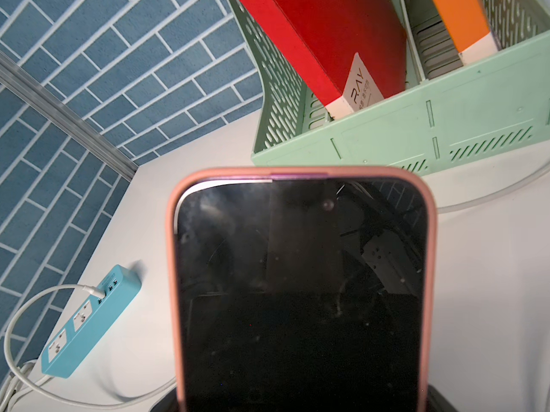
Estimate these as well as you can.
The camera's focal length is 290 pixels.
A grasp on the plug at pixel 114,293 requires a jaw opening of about 5.2 cm.
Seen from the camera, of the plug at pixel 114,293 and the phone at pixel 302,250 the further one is the plug.
